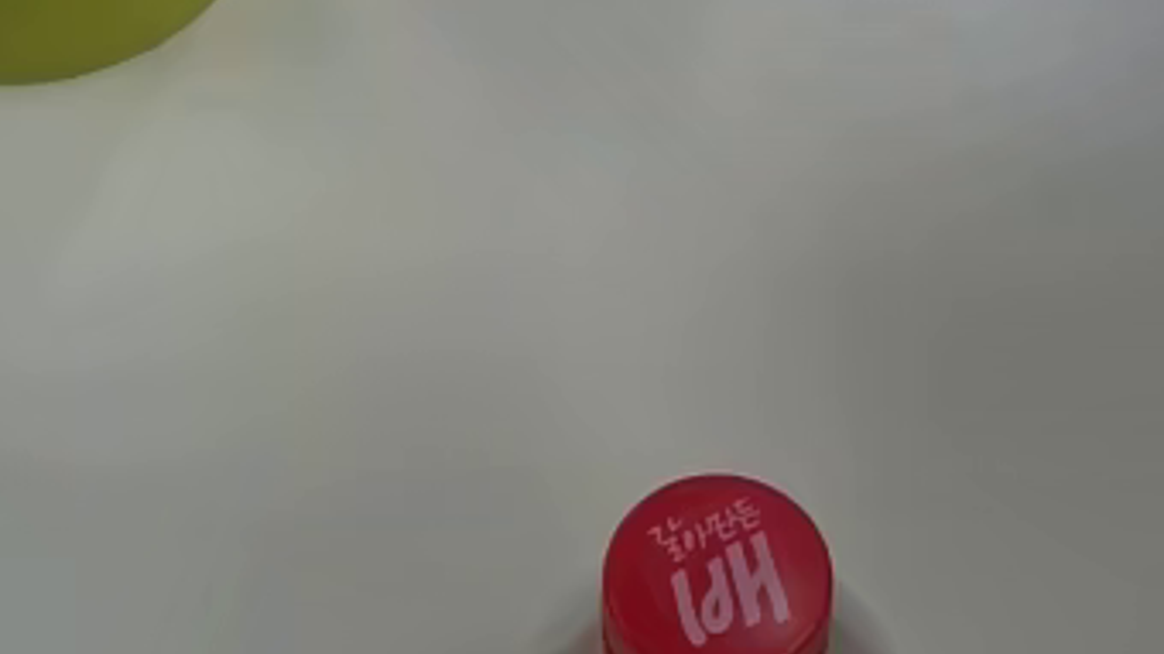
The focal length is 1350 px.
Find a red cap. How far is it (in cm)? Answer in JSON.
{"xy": [713, 604], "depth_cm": 17.0}
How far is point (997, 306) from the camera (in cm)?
45.0
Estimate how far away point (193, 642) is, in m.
0.394
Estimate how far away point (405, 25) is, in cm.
51.6
